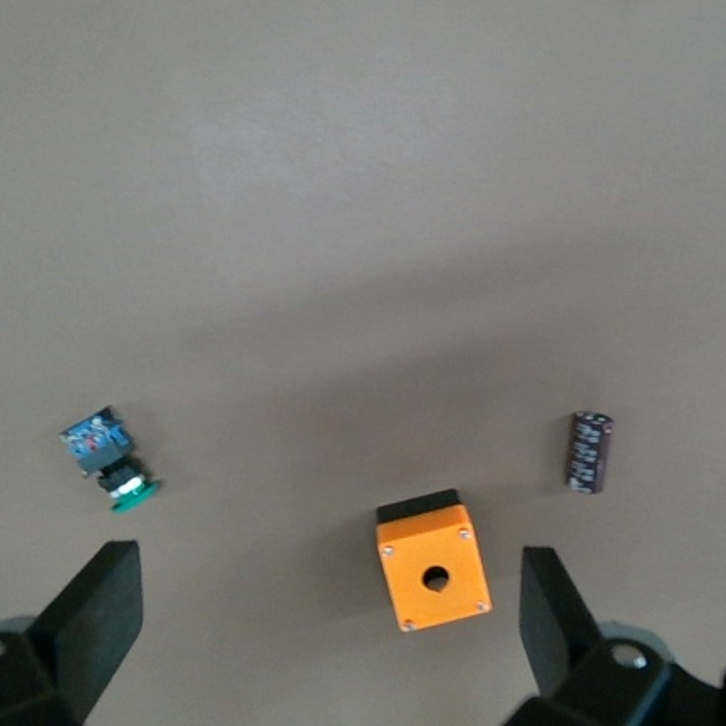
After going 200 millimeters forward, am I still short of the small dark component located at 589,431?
yes
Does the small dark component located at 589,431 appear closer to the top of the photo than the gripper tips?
yes
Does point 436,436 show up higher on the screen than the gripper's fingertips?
yes
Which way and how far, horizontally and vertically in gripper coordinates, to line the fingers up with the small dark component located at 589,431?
7.2 inches to the right / 2.6 inches down
